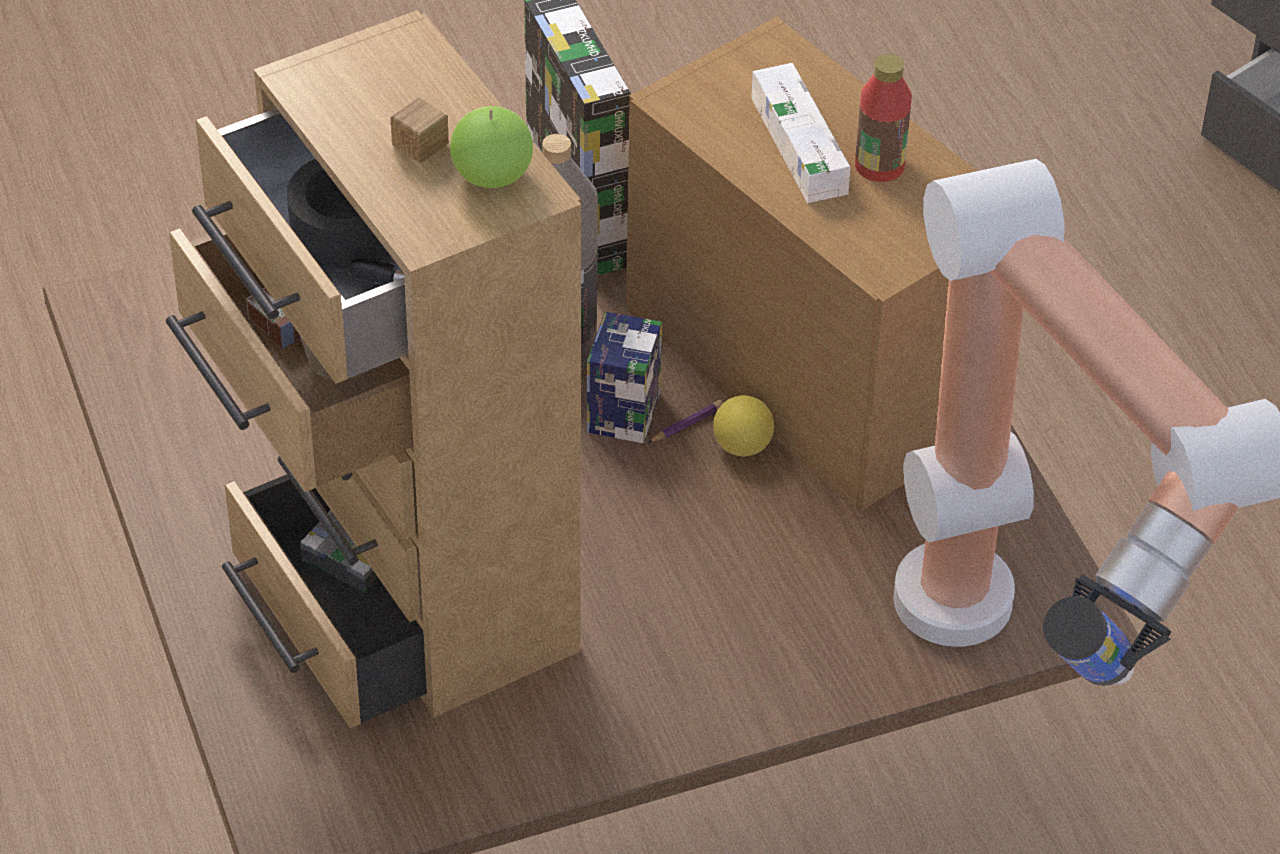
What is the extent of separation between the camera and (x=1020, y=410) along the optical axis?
4.717 m

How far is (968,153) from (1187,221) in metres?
0.360

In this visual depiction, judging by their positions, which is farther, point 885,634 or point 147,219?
point 147,219

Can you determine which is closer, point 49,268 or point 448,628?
point 448,628

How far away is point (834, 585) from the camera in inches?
135.79

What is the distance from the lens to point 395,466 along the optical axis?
307.1 centimetres

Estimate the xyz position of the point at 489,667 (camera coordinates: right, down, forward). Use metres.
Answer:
(-0.154, 0.246, 3.315)

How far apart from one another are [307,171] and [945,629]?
0.839m

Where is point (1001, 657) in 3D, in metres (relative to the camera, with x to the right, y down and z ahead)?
(0.377, 0.241, 3.386)

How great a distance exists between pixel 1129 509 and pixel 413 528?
1.720 meters

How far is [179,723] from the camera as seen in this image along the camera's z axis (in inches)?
169.54

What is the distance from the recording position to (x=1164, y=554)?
3.006 m

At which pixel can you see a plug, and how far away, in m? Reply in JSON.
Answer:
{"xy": [375, 271], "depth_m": 3.001}

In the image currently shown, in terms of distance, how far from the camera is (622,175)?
3.662 metres

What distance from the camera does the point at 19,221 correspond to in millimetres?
4956

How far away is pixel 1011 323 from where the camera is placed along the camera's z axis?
3106 mm

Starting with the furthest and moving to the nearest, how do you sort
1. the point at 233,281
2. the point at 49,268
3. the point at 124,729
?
the point at 49,268 → the point at 124,729 → the point at 233,281

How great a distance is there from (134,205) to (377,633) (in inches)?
69.89
